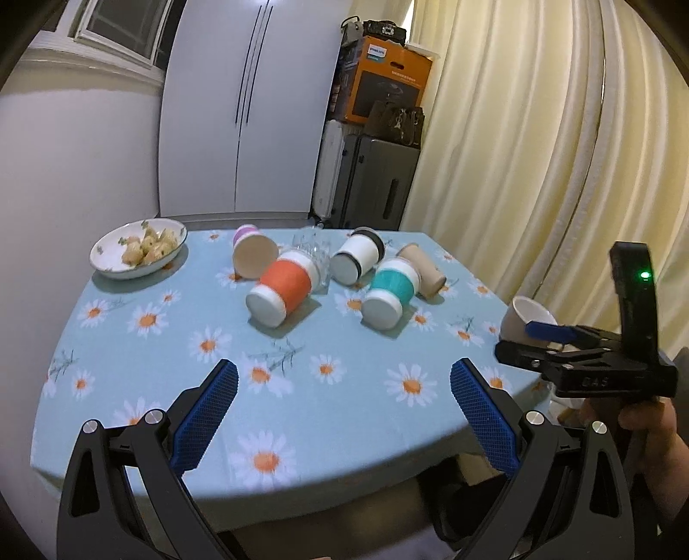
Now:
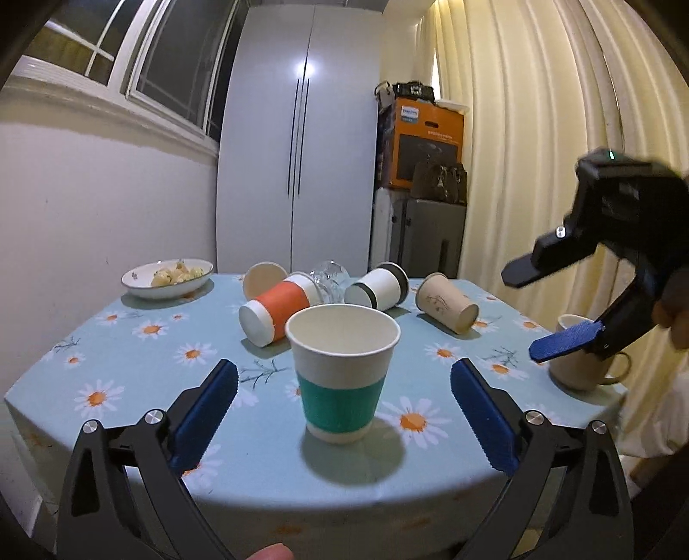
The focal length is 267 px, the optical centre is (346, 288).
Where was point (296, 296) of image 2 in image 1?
[301, 278]
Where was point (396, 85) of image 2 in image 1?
[368, 22]
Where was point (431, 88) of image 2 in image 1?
[404, 31]
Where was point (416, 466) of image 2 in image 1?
[423, 420]
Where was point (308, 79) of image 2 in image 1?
[272, 5]
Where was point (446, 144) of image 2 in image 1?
[408, 86]
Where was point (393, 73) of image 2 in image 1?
[364, 8]
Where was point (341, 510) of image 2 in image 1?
[386, 460]
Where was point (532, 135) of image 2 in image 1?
[502, 100]
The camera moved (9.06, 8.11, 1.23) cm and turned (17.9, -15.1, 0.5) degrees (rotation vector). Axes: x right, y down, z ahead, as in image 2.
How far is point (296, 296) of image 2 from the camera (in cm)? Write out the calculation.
Same point in image 1: (301, 278)
Lens distortion: small
With the camera's turn undone = (301, 278) rotated by (-17.9, 15.1, -0.5) degrees = (372, 364)
Disparity in x = 372 − 296 = 76 px
Pixels from centre = 372 − 346 = 26 px
Depth = (focal length × move right − pixels from centre × move ahead) ÷ disparity = (267 × 9.06 − 26 × 1.23) ÷ 76 = (2419.02 − 31.98) ÷ 76 = 2387.04 ÷ 76 = 31.4 cm
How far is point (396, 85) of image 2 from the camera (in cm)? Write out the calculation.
Same point in image 1: (368, 22)
Lens distortion: too large to triangulate
Depth by eye ≈ 118.5 cm
